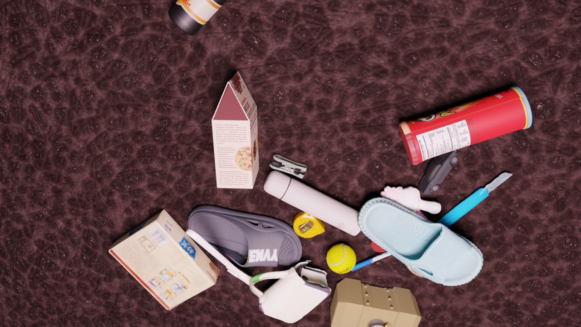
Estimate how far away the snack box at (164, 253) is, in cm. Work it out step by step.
Edges: (134, 228), (195, 295)
Physical size across the view ≈ 20.9 cm
Size in the image = √((195 - 134)² + (295 - 228)²) = 91 px
Focal length ≈ 420 px
Distance from the camera = focal length · physical size / size in the image = 420 · 20.9 / 91 = 96.5 cm
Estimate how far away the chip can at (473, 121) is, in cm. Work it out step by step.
Edges: (404, 144), (530, 105)
Physical size across the view ≈ 24.6 cm
Size in the image = √((530 - 404)² + (144 - 105)²) = 132 px
Distance from the camera = focal length · physical size / size in the image = 420 · 24.6 / 132 = 78.3 cm
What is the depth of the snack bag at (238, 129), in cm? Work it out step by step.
Edges: (236, 71), (240, 189)
Physical size across the view ≈ 22.7 cm
Size in the image = √((240 - 236)² + (189 - 71)²) = 118 px
Distance from the camera = focal length · physical size / size in the image = 420 · 22.7 / 118 = 80.8 cm
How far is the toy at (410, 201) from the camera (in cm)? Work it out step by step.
Edges: (385, 186), (440, 211)
Physical size across the view ≈ 12.6 cm
Size in the image = √((440 - 385)² + (211 - 186)²) = 60 px
Distance from the camera = focal length · physical size / size in the image = 420 · 12.6 / 60 = 88.2 cm
